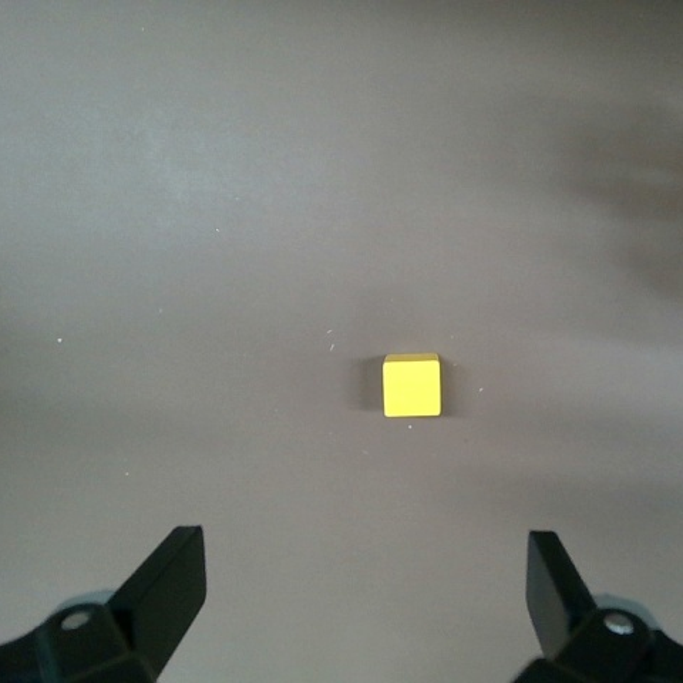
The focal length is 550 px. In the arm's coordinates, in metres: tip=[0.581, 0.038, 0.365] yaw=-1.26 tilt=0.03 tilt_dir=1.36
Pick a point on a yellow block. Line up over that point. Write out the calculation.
Yellow block: at (411, 386)
Where the gripper would land: (403, 375)
Error right in the picture ≈ 0.007 m
Error up in the picture ≈ -0.010 m
Picture right, in the arm's axes = (cos(yaw), sin(yaw)) = (cos(-1.26), sin(-1.26)) = (0.306, -0.952)
Picture up, in the arm's axes = (-sin(yaw), cos(yaw)) = (0.952, 0.306)
Move = error right × picture right + error up × picture up = 0.007 × (0.306, -0.952) + (-0.010) × (0.952, 0.306) = (-0.007, -0.010) m
New position = tip + move = (0.581, 0.038) + (-0.007, -0.010) = (0.574, 0.028) m
Length of the move = √((-0.007)² + (-0.010)²) = 0.012 m
Lined up already (within 0.02 m)? 0.012 < 0.02, so yes
